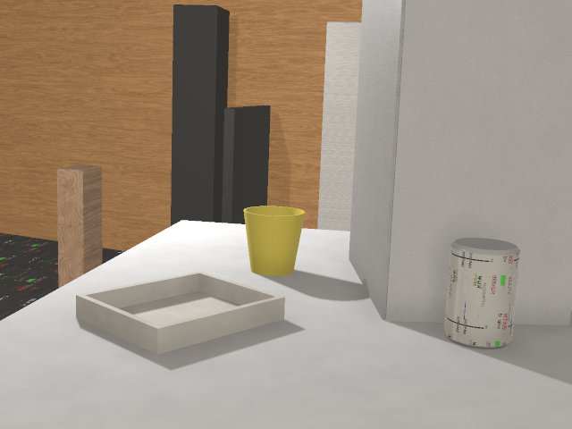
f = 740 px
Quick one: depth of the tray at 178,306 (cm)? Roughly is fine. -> 90 cm
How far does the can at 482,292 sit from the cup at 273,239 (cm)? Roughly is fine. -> 36 cm
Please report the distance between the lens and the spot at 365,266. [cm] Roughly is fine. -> 103 cm
